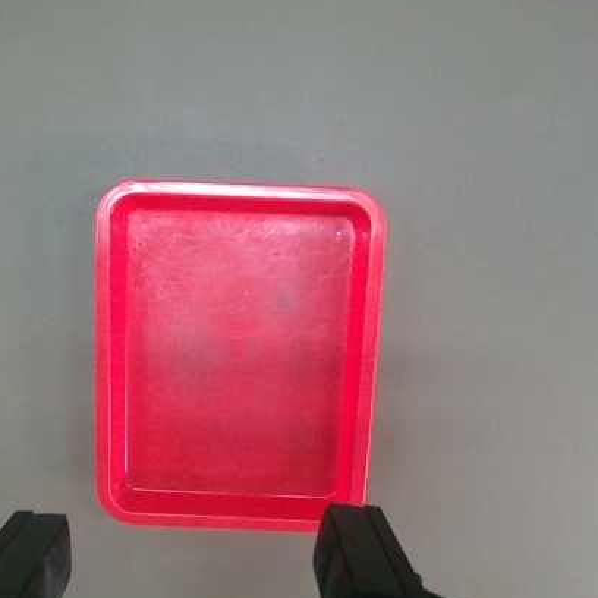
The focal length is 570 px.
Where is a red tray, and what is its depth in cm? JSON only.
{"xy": [238, 292], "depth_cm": 55.7}
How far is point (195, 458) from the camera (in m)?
0.583
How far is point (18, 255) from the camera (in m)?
0.557
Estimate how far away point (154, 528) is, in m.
0.596
